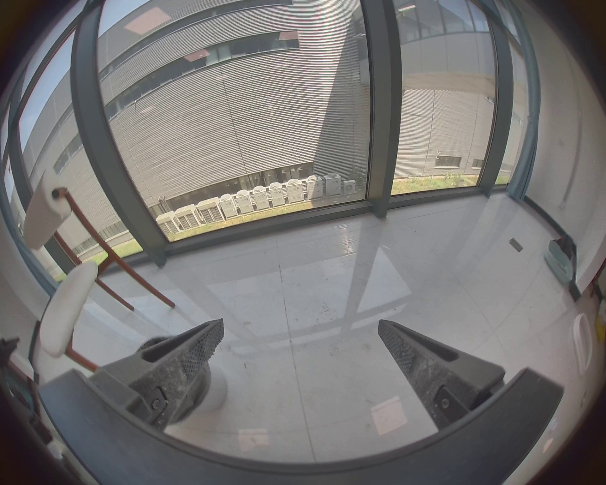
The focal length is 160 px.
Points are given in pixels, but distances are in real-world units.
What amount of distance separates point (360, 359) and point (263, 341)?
0.341 m

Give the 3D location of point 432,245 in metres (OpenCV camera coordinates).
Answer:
(0.728, 0.010, 0.759)

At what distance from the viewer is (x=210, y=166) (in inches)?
29.84

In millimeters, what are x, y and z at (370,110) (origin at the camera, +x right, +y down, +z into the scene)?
(375, -724, 706)

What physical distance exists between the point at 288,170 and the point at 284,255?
46.6cm

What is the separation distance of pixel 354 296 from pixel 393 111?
0.862 metres

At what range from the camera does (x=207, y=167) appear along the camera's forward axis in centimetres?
75.7

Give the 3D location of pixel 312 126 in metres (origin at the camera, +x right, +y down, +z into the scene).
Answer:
(0.056, -0.597, 0.732)

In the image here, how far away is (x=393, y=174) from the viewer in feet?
2.604

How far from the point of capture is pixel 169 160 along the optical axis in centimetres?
67.2

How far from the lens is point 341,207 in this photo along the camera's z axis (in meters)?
1.035

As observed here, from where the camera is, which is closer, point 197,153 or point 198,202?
point 197,153

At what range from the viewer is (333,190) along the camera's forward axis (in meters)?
0.990

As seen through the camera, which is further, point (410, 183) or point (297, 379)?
point (410, 183)

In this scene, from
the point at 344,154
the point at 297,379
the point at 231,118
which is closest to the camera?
the point at 297,379

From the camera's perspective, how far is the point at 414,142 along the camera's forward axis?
2.771ft

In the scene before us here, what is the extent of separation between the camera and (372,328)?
1.715ft

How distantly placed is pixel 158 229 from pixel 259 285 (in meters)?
0.836

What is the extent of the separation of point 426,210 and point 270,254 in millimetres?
1126

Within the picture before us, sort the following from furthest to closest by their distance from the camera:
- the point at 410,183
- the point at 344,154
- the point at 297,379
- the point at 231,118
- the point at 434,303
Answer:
1. the point at 410,183
2. the point at 344,154
3. the point at 231,118
4. the point at 434,303
5. the point at 297,379

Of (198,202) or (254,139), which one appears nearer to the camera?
(254,139)

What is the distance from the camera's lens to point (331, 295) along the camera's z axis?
25.49 inches

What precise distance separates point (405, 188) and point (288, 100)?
978 millimetres
